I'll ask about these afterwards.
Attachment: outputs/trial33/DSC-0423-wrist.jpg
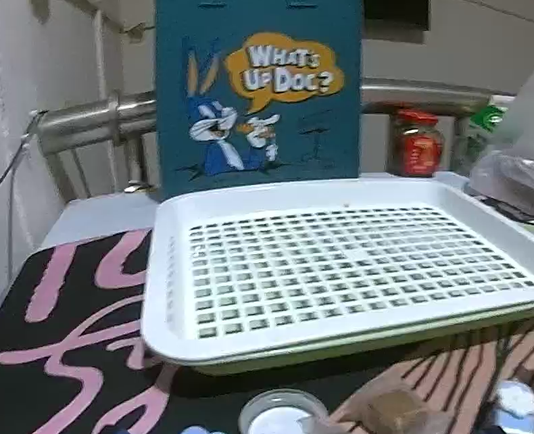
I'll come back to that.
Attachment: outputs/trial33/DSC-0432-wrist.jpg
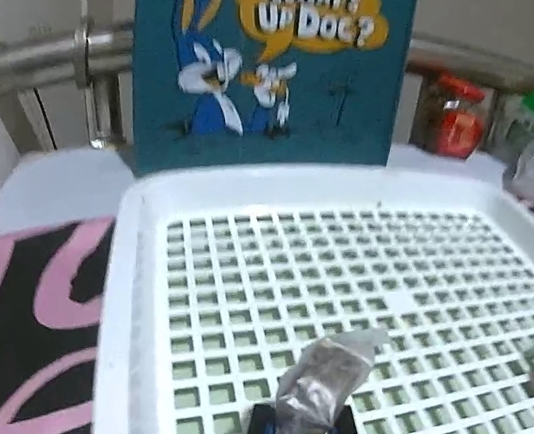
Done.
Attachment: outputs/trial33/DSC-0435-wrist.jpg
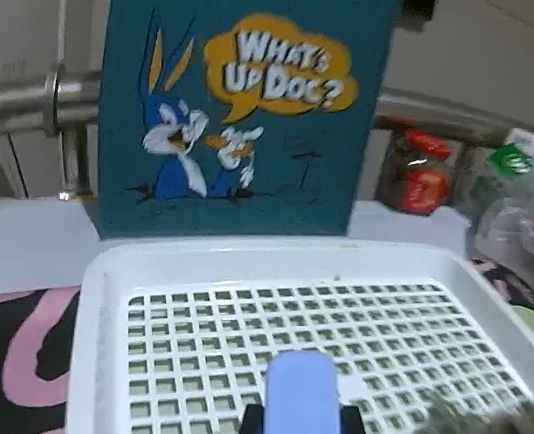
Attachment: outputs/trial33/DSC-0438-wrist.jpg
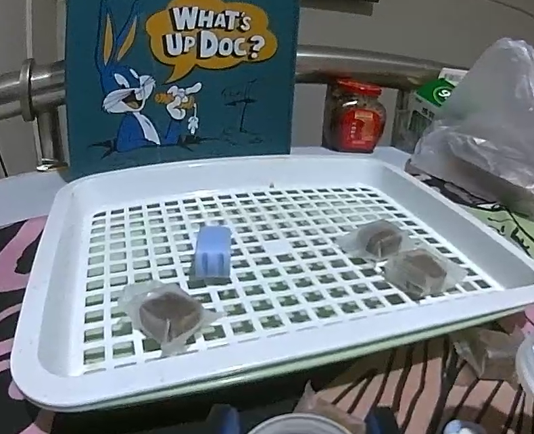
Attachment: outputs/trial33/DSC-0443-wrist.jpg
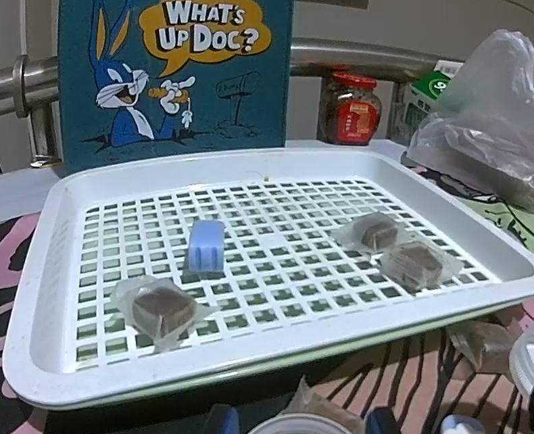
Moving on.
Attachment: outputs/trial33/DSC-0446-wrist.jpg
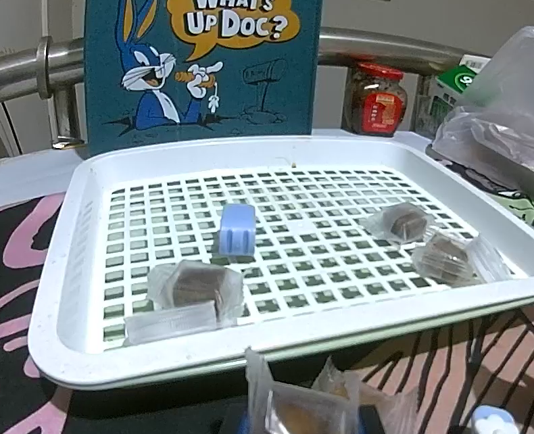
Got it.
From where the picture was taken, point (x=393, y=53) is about 23.2 inches away.
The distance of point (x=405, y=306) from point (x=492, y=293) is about 2.2 inches.
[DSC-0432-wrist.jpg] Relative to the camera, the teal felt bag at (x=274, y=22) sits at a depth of 13.9 inches.
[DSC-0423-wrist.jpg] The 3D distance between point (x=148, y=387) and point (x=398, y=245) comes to 9.3 inches.
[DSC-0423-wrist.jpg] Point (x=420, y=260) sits 12.6 inches from the camera.
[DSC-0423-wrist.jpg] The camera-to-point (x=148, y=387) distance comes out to 8.3 inches.
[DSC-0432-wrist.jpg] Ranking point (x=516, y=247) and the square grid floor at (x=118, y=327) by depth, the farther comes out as point (x=516, y=247).
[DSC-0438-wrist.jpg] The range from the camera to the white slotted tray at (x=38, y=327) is 6.6 inches.
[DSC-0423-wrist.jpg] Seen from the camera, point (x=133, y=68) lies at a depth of 58.9 inches.
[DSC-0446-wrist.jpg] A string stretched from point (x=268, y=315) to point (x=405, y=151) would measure 10.6 inches.
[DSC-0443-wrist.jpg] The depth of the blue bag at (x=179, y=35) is 16.5 inches.
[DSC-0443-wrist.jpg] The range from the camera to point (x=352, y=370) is 7.6 inches.
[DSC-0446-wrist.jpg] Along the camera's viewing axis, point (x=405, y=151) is 15.8 inches out.
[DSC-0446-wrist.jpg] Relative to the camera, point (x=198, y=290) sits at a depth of 7.5 inches.
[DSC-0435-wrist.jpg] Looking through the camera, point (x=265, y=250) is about 12.3 inches away.
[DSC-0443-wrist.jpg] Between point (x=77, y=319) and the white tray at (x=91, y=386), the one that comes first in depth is the white tray at (x=91, y=386).
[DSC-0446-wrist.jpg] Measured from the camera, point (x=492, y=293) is 7.3 inches away.
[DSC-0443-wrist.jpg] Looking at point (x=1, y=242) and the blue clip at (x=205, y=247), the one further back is point (x=1, y=242).
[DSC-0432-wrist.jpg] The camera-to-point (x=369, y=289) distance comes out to 9.3 inches.
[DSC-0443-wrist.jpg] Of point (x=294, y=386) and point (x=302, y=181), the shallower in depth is point (x=294, y=386).
